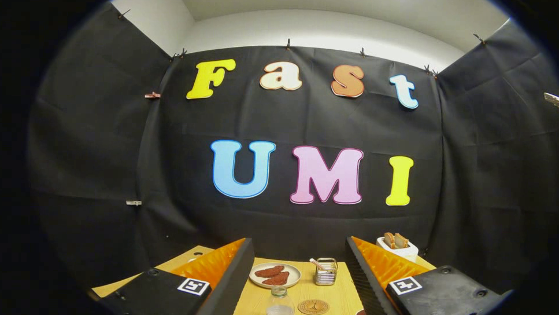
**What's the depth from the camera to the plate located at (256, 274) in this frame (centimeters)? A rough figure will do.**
59 centimeters

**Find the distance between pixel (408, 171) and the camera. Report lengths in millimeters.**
845 millimeters

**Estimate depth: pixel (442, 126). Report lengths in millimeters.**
895 millimeters

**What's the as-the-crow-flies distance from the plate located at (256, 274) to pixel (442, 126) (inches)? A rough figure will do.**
56 inches

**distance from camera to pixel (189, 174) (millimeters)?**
890 millimeters

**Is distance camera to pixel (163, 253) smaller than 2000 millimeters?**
yes

